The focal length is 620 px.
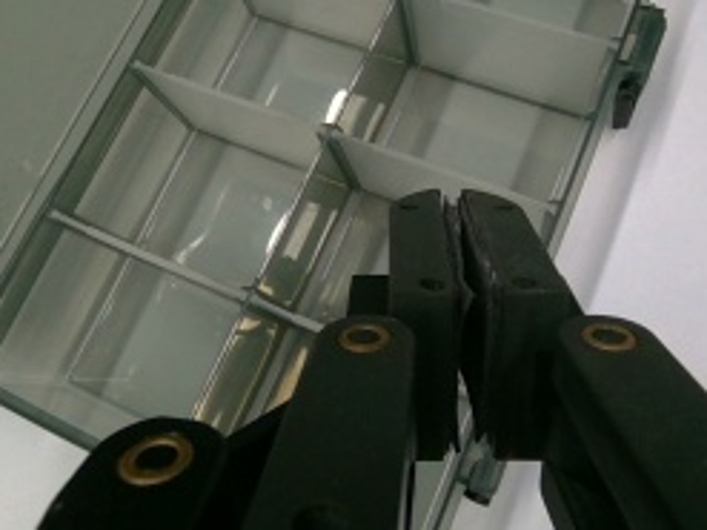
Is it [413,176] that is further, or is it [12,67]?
[12,67]

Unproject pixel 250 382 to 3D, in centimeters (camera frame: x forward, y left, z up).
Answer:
(19.3, 3.1, -3.5)

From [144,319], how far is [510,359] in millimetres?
154

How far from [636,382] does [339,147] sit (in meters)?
0.121

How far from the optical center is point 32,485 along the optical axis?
20.3 cm

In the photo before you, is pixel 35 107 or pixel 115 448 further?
pixel 35 107

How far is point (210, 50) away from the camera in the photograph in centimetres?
22.7

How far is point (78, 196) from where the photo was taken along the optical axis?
18.5cm

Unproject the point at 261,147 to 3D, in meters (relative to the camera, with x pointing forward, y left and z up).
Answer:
(0.207, 0.030, 0.039)

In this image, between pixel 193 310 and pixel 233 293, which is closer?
pixel 233 293

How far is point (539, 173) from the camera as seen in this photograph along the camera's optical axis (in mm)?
193

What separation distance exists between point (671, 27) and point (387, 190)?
0.365ft

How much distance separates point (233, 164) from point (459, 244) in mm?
133

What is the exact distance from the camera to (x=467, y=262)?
0.310 ft

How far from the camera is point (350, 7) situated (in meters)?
0.193

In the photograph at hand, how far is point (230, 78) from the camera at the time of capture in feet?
0.731

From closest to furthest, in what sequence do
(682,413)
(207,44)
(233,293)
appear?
(682,413)
(233,293)
(207,44)

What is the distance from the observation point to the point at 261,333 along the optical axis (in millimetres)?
192

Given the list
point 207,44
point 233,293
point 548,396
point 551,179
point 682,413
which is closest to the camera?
point 682,413

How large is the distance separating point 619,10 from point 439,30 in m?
0.068

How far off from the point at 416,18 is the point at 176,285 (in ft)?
0.371

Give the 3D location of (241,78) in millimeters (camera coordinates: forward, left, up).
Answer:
(222, 39, 66)

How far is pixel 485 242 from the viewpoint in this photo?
0.296 ft
